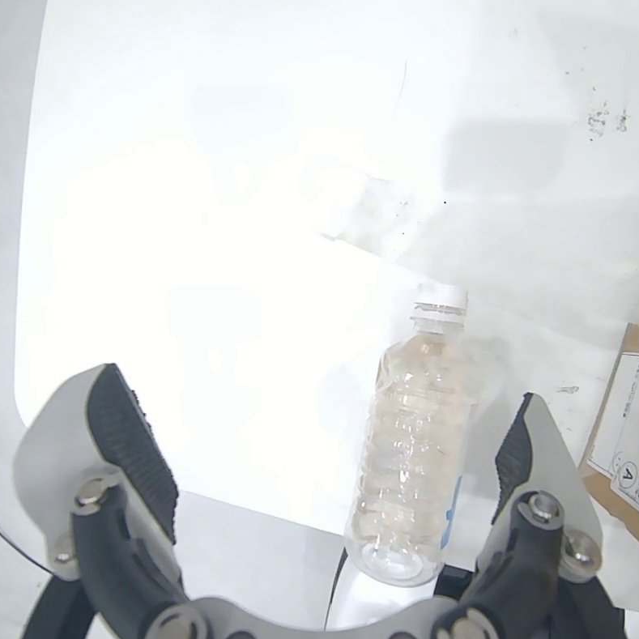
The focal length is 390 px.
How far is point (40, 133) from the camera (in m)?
0.285
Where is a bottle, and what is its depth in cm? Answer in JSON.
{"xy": [413, 455], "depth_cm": 22.2}
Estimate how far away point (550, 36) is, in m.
0.218
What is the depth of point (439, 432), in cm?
21.9
